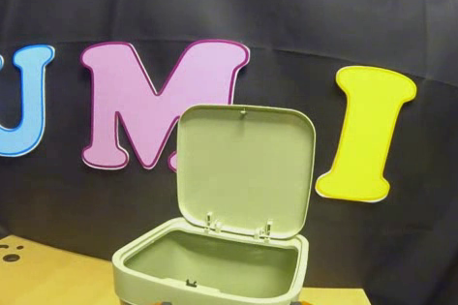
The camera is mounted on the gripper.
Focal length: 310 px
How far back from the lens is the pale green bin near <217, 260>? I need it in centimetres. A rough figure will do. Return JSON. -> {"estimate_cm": 49}
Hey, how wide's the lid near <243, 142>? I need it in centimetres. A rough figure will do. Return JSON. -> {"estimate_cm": 20}
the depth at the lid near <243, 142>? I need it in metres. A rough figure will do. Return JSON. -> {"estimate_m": 0.43}
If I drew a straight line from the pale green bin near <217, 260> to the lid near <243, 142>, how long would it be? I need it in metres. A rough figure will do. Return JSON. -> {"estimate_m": 0.22}
